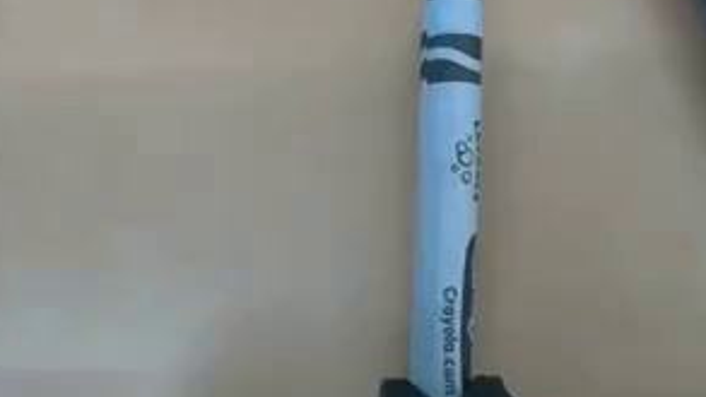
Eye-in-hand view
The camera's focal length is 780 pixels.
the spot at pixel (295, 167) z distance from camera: 113 mm
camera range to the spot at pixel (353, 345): 110 mm
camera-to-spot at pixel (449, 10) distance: 105 mm
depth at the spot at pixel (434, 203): 101 mm
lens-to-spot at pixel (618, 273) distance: 103 mm
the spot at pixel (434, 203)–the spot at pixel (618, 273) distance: 27 mm
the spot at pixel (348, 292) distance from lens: 110 mm
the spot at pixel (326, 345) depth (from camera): 110 mm
